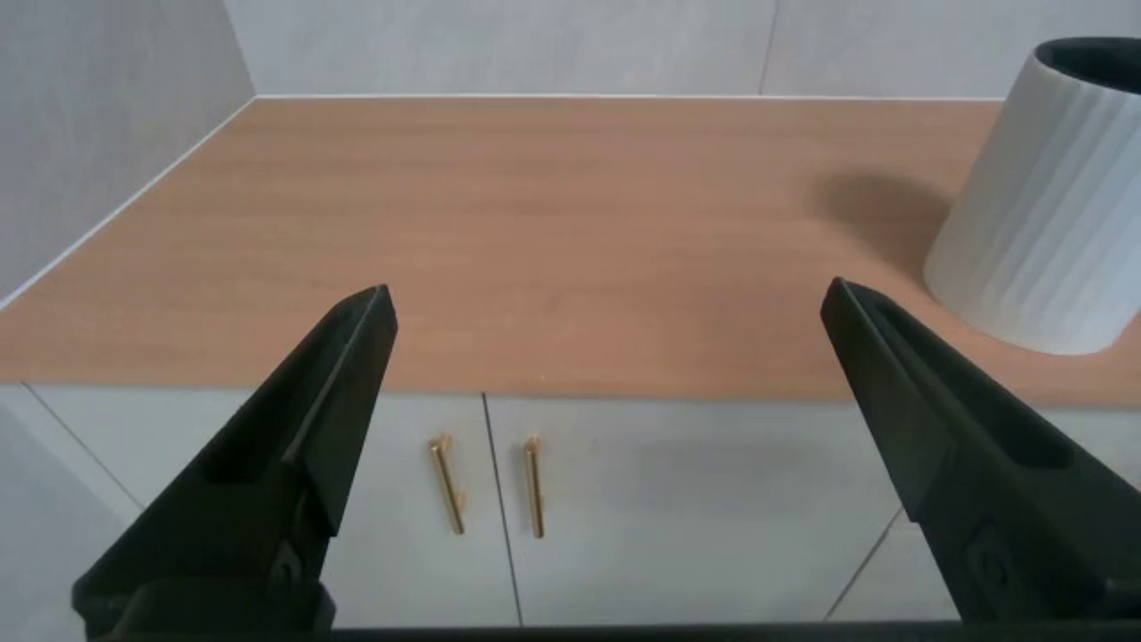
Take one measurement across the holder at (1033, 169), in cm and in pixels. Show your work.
Actual span ~ 23.0 cm
Edges: (1033, 50), (1033, 350)
Span in pixels = 350 - 50 = 300 px
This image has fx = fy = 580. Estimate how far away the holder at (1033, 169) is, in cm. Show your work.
Distance from the camera = focal length * actual span / span in pixels = 580 * 23.0 / 300 = 44.5 cm
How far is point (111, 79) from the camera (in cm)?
63.6
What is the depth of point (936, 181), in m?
0.704
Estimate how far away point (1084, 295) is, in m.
0.432
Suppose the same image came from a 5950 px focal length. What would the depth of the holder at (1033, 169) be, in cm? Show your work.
Distance from the camera = focal length * actual span / span in pixels = 5950 * 23.0 / 300 = 456.2 cm
